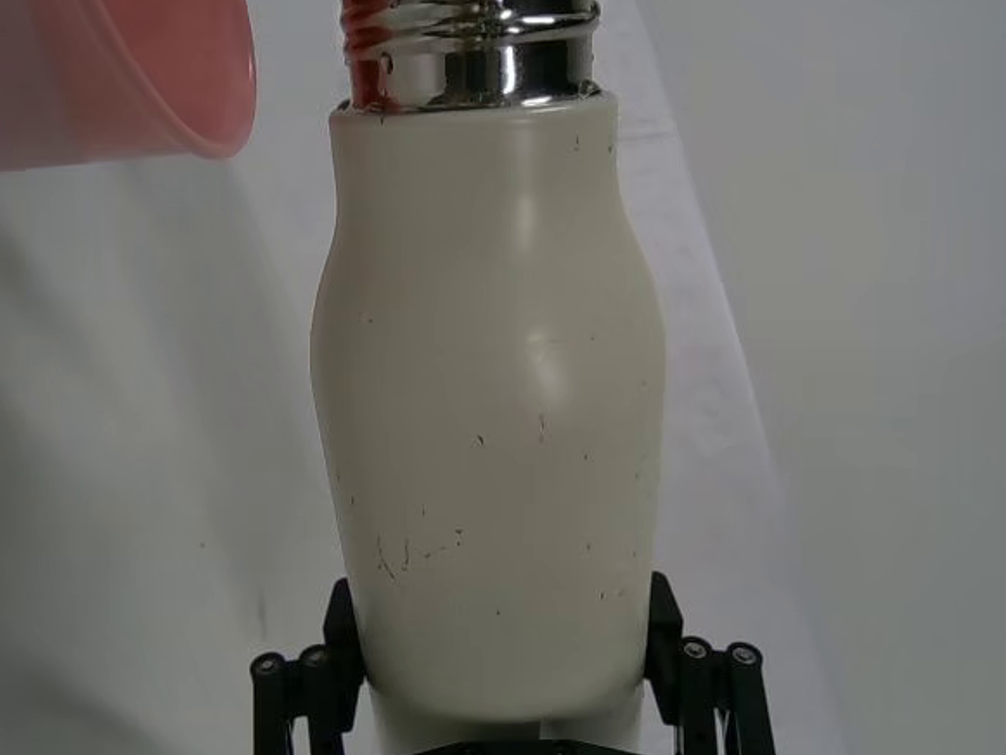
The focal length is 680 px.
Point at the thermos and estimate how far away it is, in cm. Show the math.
Position in the image: (497, 451)
Opposite edges: (310, 336), (664, 336)
Apparent span = 664 - 310 = 354 px
Real span ≈ 6.1 cm
Distance = focal length · real span / apparent span = 680 · 6.1 / 354 = 11.7 cm
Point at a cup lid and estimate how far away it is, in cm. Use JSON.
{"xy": [89, 54], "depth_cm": 8.8}
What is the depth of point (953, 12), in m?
0.60
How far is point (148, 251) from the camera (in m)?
0.25
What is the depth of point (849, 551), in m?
0.52
